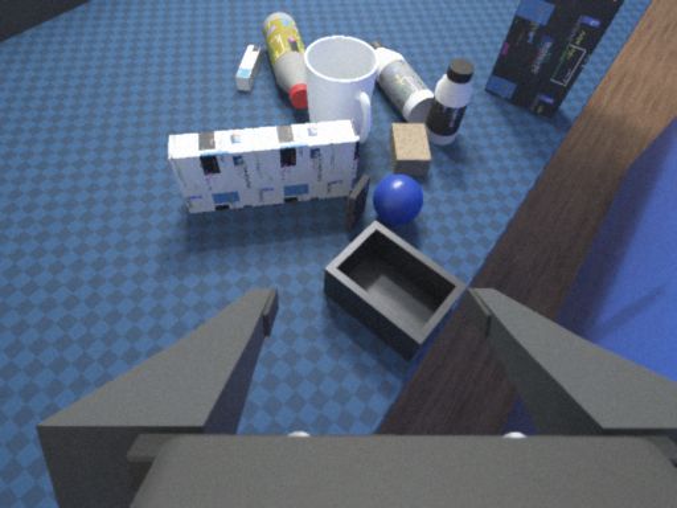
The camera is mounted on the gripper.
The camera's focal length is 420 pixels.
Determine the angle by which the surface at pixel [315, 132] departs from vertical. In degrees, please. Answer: 90
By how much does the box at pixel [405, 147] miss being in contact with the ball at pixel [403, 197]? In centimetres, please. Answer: 3.5
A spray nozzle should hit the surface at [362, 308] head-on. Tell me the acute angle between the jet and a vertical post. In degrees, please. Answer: 89
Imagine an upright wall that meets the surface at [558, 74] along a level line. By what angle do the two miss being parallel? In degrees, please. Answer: 0
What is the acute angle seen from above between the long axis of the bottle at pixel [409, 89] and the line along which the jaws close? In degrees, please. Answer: 66
